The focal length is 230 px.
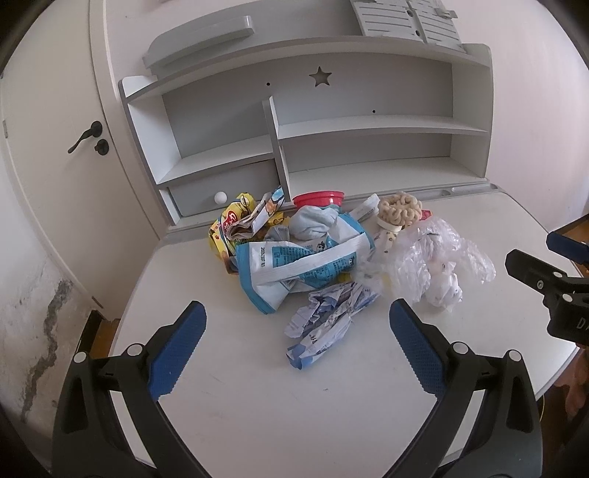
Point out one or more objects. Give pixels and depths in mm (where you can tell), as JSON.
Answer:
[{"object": "crumpled blue-and-white wrapper", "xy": [320, 327], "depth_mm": 206}, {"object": "large blue-and-white snack bag", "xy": [295, 264], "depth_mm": 227}, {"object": "red lid", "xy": [318, 199], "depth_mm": 334}, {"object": "white desk", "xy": [258, 396], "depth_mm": 176}, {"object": "door handle", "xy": [87, 136]}]

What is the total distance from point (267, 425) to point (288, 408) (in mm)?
26

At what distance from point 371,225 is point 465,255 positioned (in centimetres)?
15.4

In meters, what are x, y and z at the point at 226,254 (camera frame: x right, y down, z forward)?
(-0.089, 0.018, 0.287)

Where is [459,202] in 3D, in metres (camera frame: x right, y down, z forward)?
(0.315, -0.071, 0.343)

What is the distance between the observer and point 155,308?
280 millimetres

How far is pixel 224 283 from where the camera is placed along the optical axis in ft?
0.98

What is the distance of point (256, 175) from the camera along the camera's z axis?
0.41m

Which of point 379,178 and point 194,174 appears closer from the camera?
point 194,174

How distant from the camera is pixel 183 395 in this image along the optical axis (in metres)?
0.18

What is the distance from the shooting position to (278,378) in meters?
0.19

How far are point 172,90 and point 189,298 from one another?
455 mm

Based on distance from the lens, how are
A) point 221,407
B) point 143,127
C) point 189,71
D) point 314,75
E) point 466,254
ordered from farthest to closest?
1. point 314,75
2. point 143,127
3. point 189,71
4. point 466,254
5. point 221,407

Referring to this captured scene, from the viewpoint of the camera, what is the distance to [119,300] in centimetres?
90.7

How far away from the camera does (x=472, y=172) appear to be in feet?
1.40

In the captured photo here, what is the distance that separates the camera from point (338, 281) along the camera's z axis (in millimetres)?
240

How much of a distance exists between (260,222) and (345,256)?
13.8 centimetres

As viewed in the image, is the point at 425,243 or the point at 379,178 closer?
the point at 425,243
